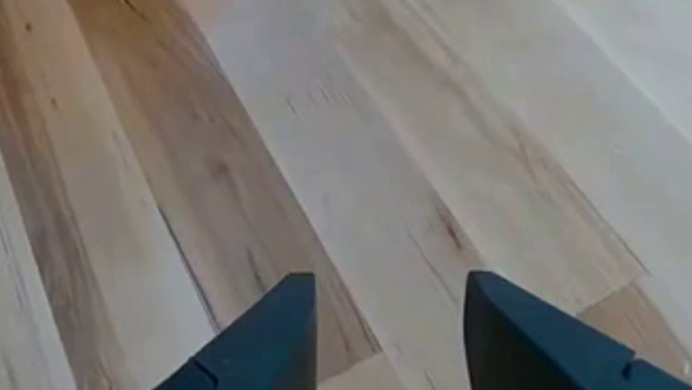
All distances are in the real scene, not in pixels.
(1) From point (100, 30), how far is point (642, 318)? A rough figure will do.
Solution: 9 inches.
(2) Taking 9 inches as the threshold, is point (106, 81) beyond it from the camera? Answer yes or no.
Solution: Yes.
(3) For this image, determine the depth of point (375, 312). A rough figure will do.
Solution: 9 inches.
(4) Depth of point (642, 318) from the viewer? A rough figure will do.
Solution: 9 inches.
